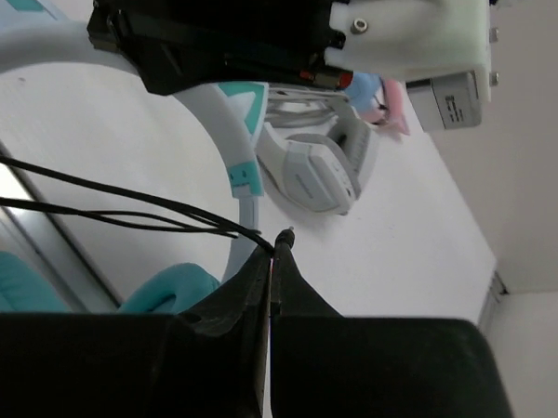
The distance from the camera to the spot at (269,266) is 11.7cm.
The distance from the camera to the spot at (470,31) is 11.8cm.
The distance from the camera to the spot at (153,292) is 20.9cm.
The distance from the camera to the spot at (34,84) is 33.4cm.
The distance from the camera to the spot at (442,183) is 77.3cm.
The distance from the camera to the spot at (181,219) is 39.0cm.
